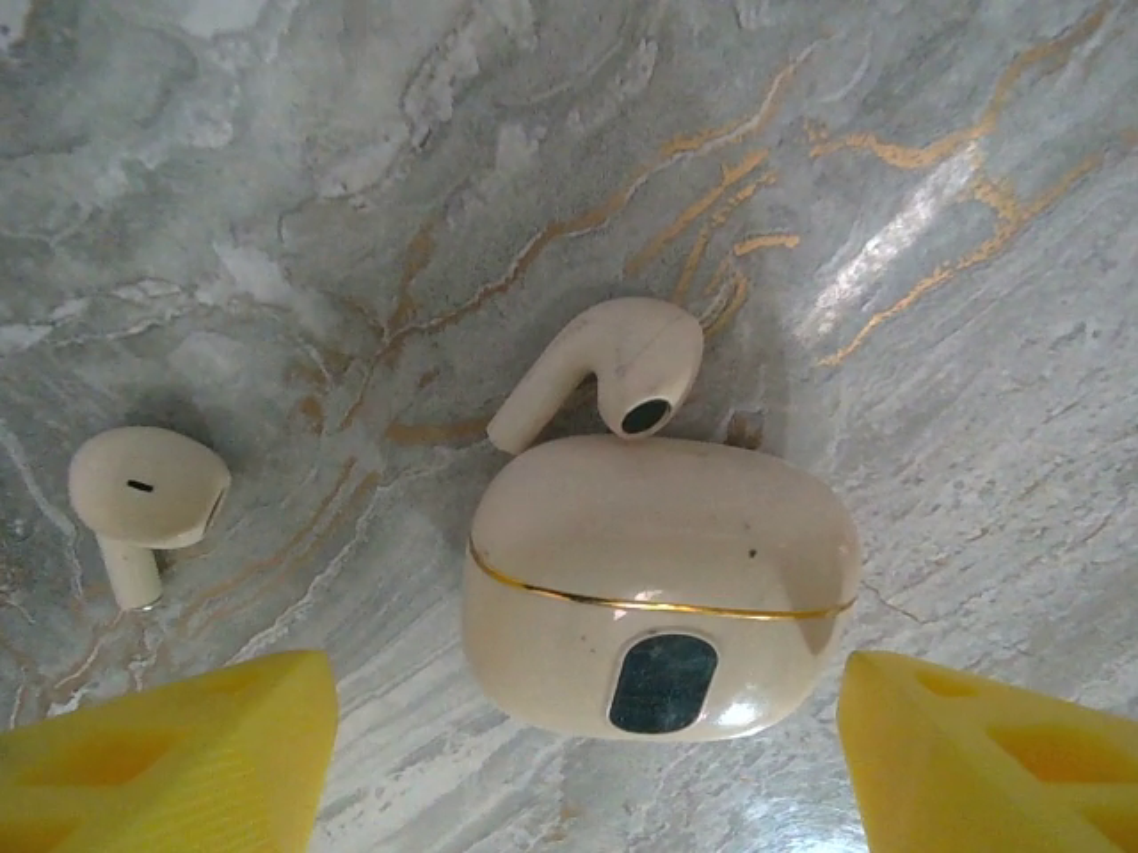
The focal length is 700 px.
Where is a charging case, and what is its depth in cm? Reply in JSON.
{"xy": [662, 585], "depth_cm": 8.4}
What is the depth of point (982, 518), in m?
0.113
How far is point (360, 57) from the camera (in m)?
0.078
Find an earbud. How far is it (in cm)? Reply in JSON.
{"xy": [148, 487], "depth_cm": 8.6}
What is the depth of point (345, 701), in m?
0.119
